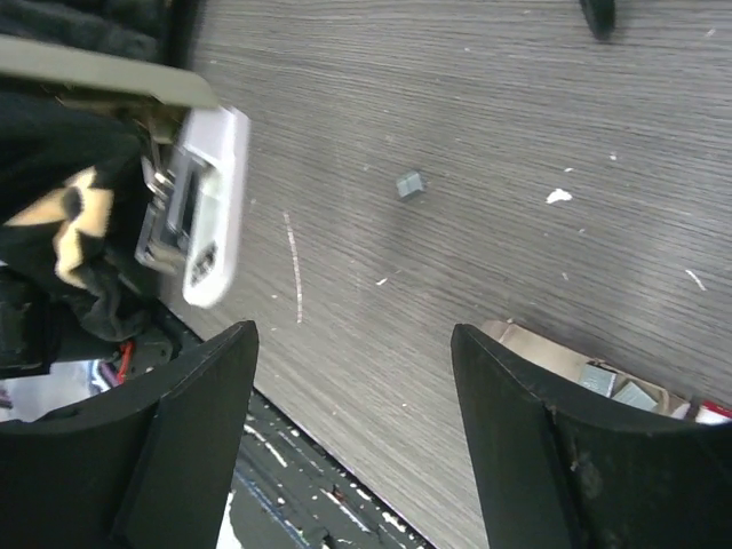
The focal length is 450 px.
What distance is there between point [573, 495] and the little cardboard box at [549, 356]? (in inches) approx. 6.0in
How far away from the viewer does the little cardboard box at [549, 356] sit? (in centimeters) approx. 20.7cm
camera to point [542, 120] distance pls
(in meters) approx. 0.215m
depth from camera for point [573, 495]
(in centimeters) approx. 6.6cm
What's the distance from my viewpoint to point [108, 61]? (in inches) approx. 6.8in
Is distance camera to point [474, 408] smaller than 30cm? yes
